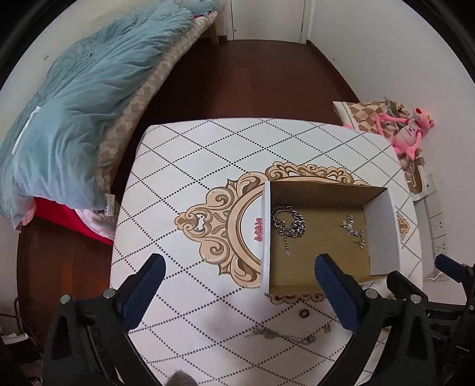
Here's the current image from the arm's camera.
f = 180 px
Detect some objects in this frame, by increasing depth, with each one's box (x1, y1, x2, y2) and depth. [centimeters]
- silver chain necklace: [243, 326, 316, 345], 19.5 cm
- silver chain bracelet: [341, 215, 366, 249], 24.3 cm
- silver chain necklace: [271, 205, 306, 258], 24.6 cm
- open cardboard box: [261, 181, 400, 297], 25.4 cm

